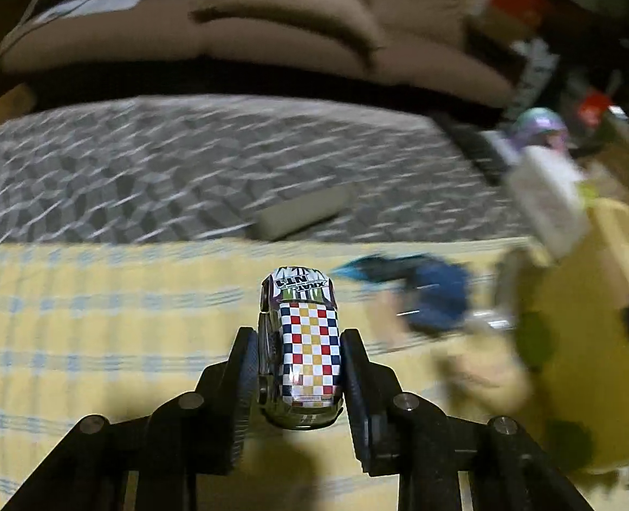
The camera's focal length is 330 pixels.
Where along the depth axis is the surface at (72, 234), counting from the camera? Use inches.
About 8.9 inches.
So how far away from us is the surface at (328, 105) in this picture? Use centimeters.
About 47.1 centimeters.
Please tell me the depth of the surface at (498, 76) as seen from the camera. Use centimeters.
About 114.8 centimeters.
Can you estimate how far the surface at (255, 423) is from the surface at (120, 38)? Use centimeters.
About 88.5 centimeters.
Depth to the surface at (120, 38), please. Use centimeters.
About 59.9 centimeters.
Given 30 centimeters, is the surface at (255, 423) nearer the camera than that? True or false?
True.
